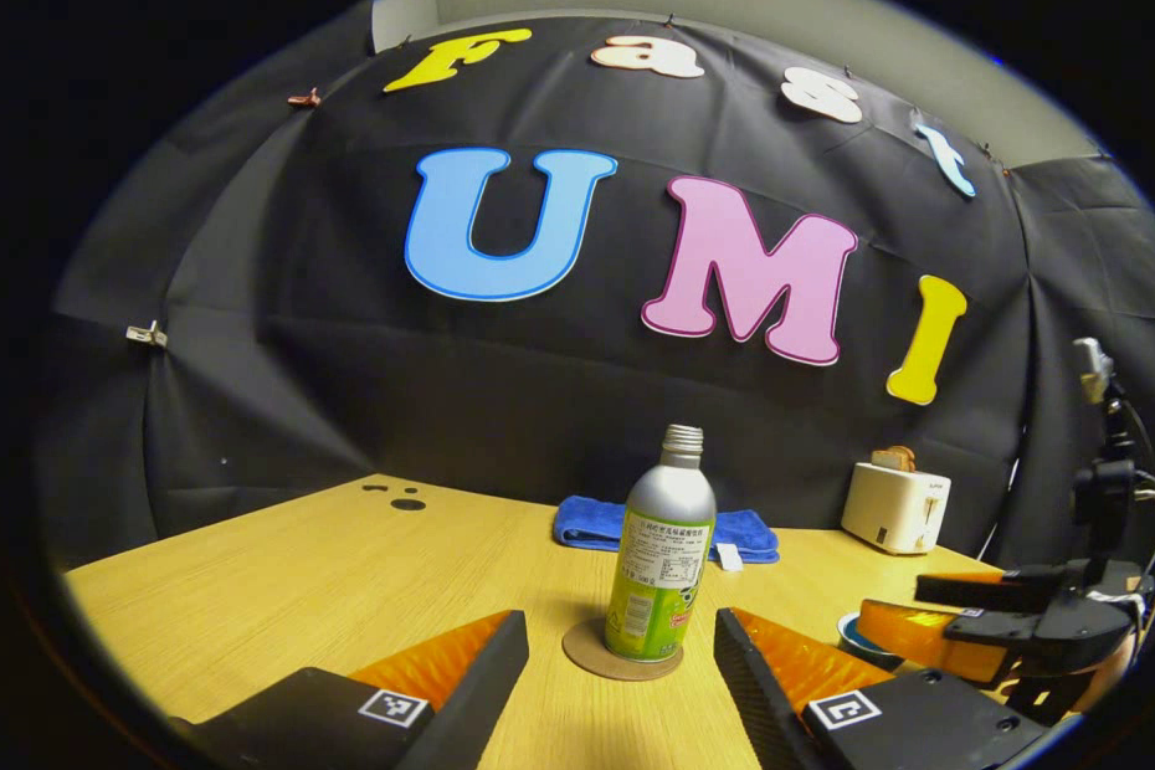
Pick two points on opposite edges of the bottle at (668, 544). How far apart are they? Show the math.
Physical size ≈ 5.6 cm
Edges: (621, 536), (708, 552)
Size in the image = √((708 - 621)² + (552 - 536)²) = 88 px
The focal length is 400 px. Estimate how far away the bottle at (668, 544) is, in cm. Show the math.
Depth = focal length × physical size / size in the image = 400 × 5.6 / 88 = 25.5 cm
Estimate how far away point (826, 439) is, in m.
0.628
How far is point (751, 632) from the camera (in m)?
0.116
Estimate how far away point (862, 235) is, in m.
0.547
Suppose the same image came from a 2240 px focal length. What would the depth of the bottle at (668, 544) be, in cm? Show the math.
Depth = focal length × physical size / size in the image = 2240 × 5.6 / 88 = 142.5 cm
